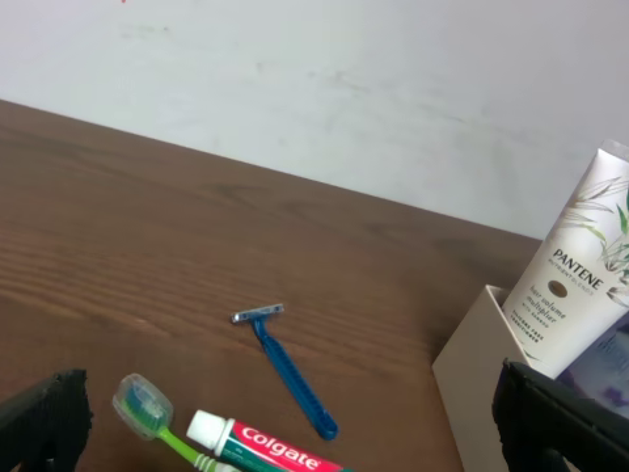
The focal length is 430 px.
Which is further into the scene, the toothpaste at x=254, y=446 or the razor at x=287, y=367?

the razor

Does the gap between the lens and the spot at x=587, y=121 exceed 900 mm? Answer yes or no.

no

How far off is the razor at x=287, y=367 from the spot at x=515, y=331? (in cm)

15.6 cm

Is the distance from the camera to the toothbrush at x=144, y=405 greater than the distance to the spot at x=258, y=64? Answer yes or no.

no

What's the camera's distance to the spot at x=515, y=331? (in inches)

11.2 in

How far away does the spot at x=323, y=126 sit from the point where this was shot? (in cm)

57.8 cm

